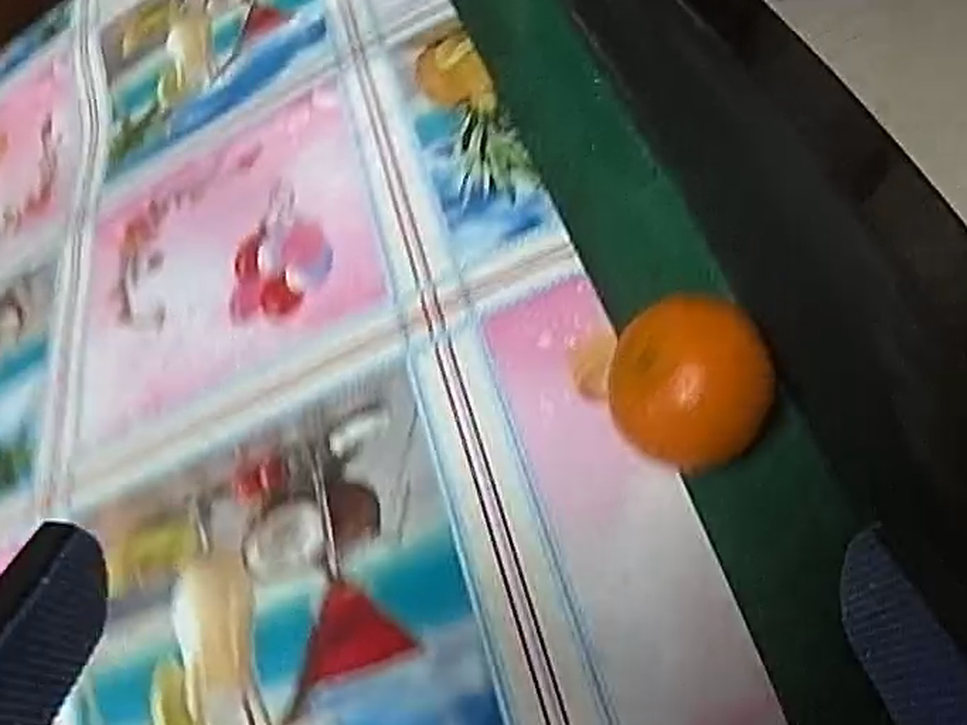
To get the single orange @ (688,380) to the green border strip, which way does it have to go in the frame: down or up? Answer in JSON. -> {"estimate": "up"}
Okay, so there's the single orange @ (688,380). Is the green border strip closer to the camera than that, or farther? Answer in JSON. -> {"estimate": "farther"}
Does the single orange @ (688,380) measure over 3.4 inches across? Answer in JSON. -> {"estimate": false}
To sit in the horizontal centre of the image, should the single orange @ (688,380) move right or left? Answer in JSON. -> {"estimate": "left"}
